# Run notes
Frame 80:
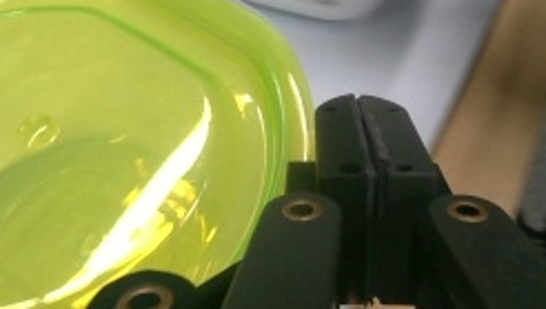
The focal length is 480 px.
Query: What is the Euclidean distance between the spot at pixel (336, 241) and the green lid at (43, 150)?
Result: 12.2 centimetres
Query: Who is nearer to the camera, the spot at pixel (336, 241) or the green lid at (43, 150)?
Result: the spot at pixel (336, 241)
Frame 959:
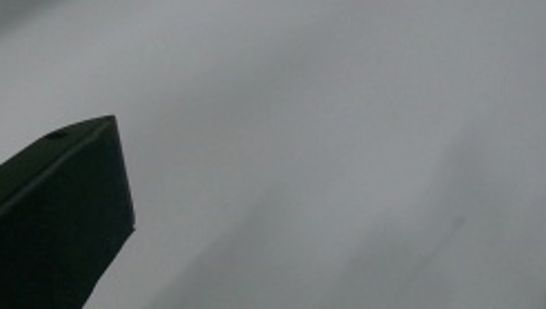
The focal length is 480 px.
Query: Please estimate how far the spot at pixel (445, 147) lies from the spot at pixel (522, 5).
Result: 7.0 centimetres
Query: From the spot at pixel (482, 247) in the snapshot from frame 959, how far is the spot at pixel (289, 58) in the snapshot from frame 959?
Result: 8.3 centimetres
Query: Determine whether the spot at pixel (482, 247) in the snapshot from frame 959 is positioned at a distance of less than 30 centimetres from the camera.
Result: yes
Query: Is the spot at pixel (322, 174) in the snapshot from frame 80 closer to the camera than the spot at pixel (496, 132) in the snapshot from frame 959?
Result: yes
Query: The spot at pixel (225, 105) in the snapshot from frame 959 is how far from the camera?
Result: 15.1 centimetres
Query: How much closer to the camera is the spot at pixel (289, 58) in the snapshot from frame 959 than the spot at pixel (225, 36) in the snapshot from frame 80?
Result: 2.8 centimetres
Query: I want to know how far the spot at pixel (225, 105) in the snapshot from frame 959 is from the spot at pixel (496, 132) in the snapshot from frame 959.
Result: 8.3 centimetres
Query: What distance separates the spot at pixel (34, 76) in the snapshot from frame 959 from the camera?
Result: 16.1 centimetres
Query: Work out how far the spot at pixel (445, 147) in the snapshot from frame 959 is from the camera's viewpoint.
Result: 13.8 centimetres
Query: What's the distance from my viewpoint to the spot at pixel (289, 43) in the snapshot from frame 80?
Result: 20.3 centimetres
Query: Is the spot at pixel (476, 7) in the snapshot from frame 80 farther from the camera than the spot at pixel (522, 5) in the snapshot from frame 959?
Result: yes
